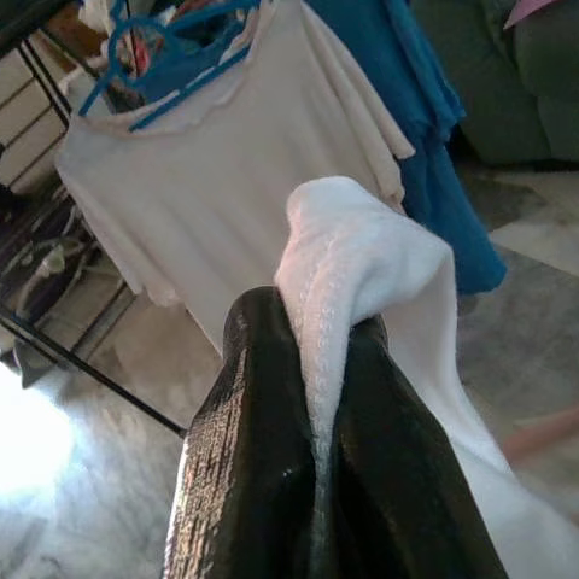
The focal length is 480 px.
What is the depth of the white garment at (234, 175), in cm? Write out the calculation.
Actual size ~ 42.8 cm
Edges: (112, 257), (369, 86)
Apparent size = sqrt((369 - 112)**2 + (257 - 86)**2) = 309 px
Distance from the camera = focal length * actual size / apparent size = 480 * 42.8 / 309 = 66.5 cm
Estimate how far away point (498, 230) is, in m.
1.07
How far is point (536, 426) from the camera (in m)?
0.79
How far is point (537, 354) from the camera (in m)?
0.86
